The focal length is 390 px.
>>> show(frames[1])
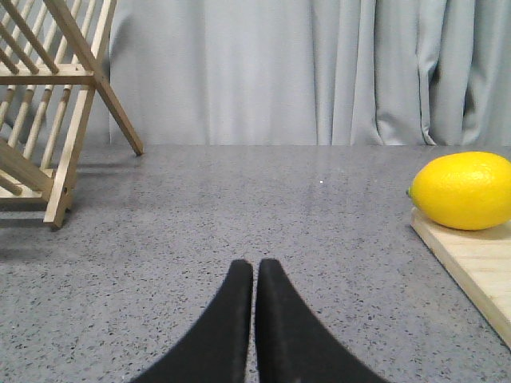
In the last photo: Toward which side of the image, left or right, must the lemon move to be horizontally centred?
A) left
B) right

A

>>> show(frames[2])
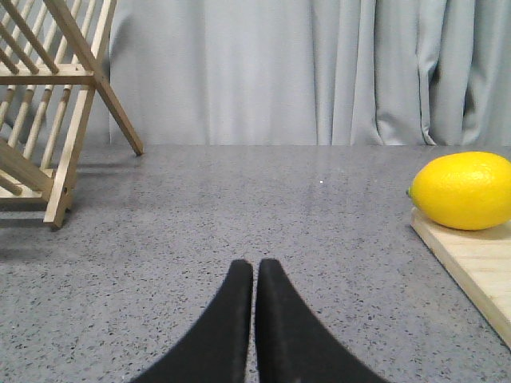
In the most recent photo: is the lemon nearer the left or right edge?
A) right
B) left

A

